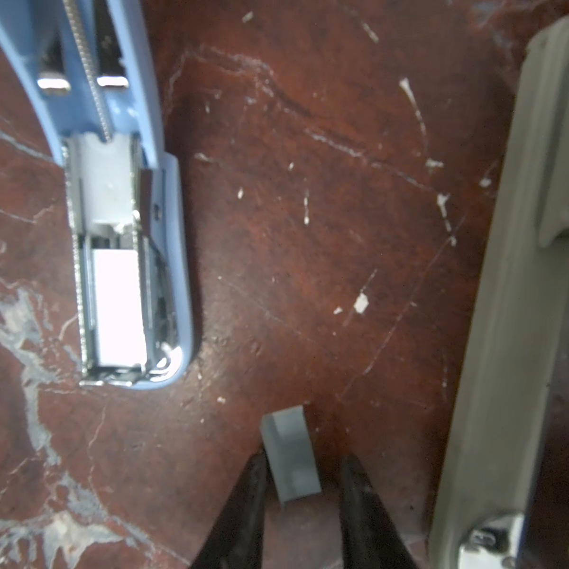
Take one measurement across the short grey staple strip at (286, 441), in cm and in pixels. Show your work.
Actual size ≈ 2.7 cm
Endpoints: (279, 410), (300, 498)
Size in pixels = √((300 − 279)² + (498 − 410)²) = 90 px
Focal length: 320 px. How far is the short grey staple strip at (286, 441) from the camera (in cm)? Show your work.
Depth = focal length × actual size / size in pixels = 320 × 2.7 / 90 = 9.6 cm
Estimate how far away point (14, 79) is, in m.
0.09
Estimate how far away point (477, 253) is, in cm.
8.9
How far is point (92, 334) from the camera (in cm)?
7.7
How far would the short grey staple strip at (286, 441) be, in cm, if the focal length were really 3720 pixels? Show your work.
Depth = focal length × actual size / size in pixels = 3720 × 2.7 / 90 = 111.6 cm
